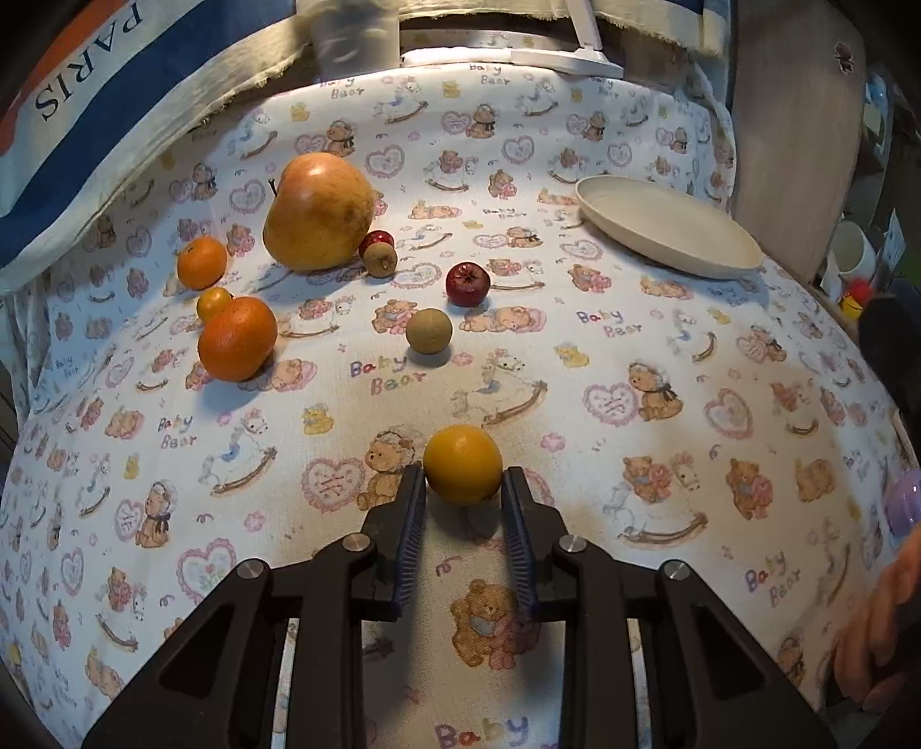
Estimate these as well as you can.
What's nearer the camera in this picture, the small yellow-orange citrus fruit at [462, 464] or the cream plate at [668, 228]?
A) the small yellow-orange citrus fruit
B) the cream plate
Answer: A)
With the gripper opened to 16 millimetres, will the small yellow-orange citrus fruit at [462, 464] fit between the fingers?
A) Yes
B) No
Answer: B)
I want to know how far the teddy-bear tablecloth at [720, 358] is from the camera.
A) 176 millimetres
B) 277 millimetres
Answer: A)
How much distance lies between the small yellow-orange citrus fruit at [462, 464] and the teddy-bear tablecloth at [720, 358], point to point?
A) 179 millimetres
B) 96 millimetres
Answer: A)
